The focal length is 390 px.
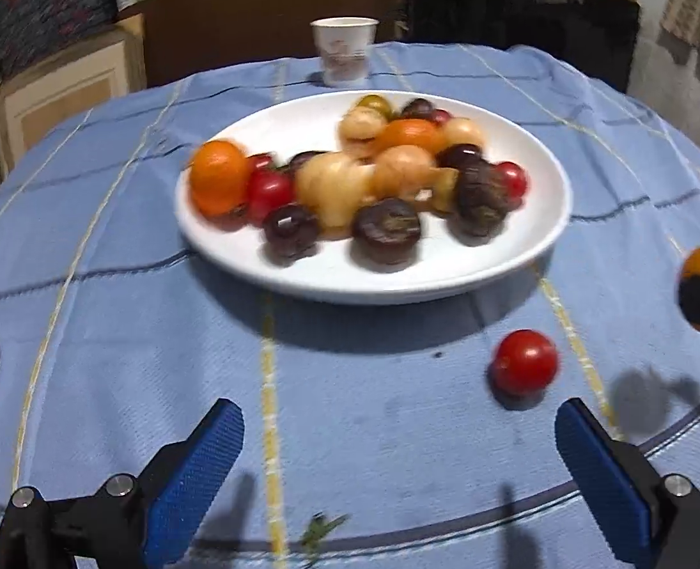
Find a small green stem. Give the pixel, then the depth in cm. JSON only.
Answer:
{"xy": [321, 530], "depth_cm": 13.0}

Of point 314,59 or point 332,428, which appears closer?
point 332,428

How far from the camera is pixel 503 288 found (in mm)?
208

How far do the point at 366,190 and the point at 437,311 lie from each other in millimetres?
78

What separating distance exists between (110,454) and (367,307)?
151 mm

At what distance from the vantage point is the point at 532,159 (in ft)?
0.845

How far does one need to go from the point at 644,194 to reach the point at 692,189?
0.099m

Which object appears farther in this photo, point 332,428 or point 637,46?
point 637,46

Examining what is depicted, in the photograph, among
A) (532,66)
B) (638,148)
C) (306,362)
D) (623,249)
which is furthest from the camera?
(532,66)

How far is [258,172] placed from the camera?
0.760 ft

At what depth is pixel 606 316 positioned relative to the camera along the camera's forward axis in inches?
7.51

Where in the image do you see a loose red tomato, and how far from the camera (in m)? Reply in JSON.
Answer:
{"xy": [524, 360], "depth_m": 0.149}

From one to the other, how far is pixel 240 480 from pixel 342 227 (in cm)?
14.2

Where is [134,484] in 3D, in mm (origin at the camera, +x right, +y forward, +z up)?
(-49, 70, -43)

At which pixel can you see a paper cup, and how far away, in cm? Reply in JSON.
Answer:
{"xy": [344, 49], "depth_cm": 40.0}

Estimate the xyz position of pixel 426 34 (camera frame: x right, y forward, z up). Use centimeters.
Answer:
(21.9, 106.5, 80.5)

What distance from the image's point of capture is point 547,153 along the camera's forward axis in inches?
9.71

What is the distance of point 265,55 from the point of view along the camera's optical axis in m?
1.082

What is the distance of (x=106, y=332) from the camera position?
198 millimetres

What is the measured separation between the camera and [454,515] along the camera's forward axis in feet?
0.427

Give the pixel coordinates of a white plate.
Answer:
(539, 231)
